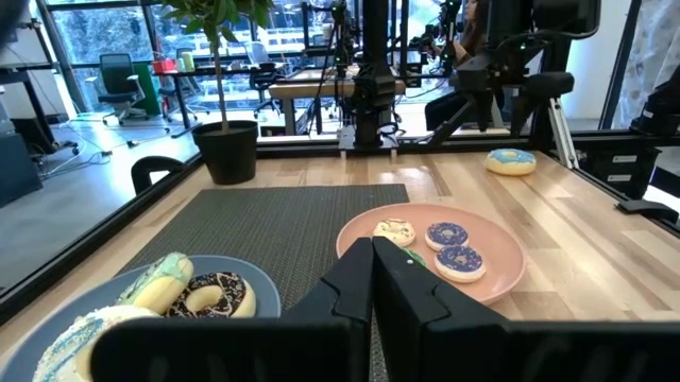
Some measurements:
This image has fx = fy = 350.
[request] depth check: the point at (427, 227) vs the blue-iced donut at (511, 160), which is farther
[reply] blue-iced donut at (511, 160)
[request] Along the viewing direction, how far away is the point at (74, 327), in centimetres? Round it.
[reply] 22
[request] Give the depth of the point at (203, 91) relative to the camera. (Unit: centimetres) Round it.
[reply] 382
